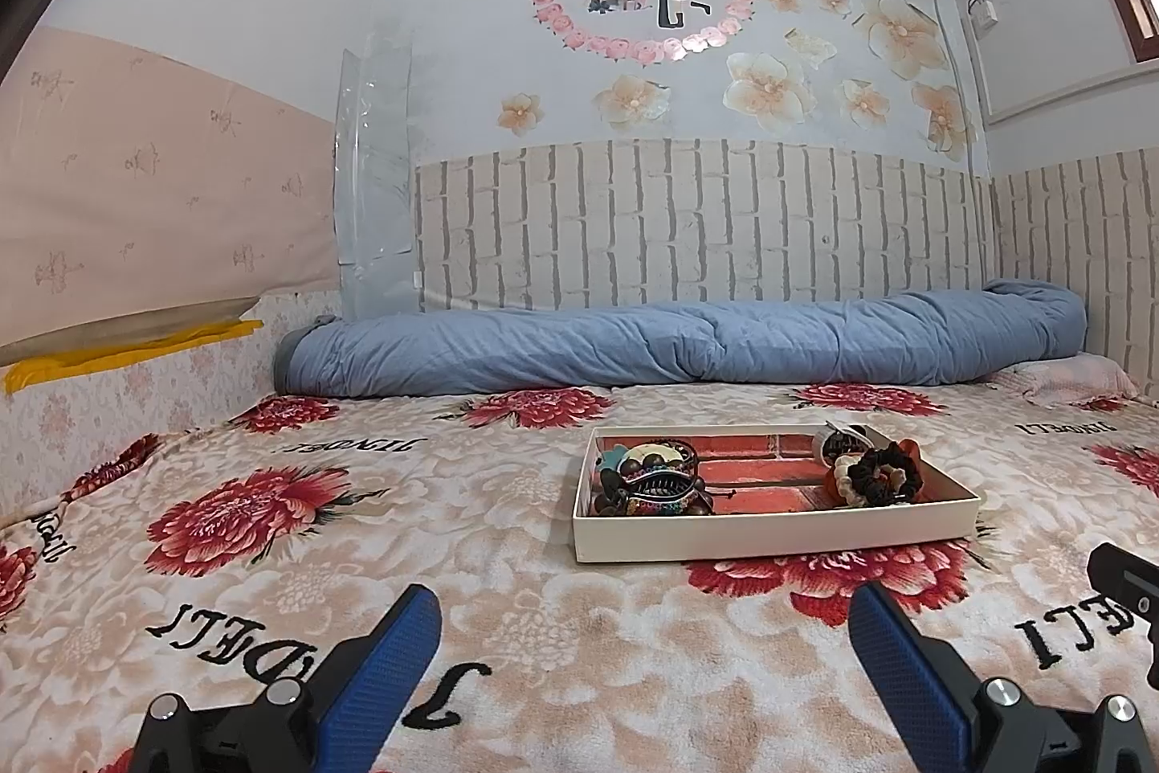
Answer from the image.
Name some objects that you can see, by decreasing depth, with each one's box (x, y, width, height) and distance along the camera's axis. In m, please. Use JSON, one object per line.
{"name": "black hair scrunchie", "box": [847, 443, 76, 64], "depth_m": 0.377}
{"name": "white shallow box", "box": [573, 423, 409, 140], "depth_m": 0.341}

